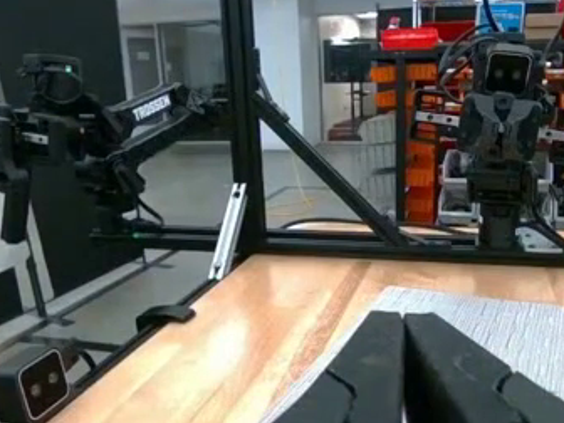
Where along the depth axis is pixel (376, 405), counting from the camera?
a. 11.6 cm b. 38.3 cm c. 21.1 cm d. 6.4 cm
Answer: d. 6.4 cm
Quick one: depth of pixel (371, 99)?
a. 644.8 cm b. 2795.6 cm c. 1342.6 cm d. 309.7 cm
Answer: d. 309.7 cm
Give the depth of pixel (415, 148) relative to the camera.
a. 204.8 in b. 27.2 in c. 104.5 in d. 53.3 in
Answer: c. 104.5 in
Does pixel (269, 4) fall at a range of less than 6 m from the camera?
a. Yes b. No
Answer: a. Yes
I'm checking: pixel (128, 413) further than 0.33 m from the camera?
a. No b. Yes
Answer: b. Yes
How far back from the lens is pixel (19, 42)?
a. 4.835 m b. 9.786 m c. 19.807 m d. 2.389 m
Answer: d. 2.389 m
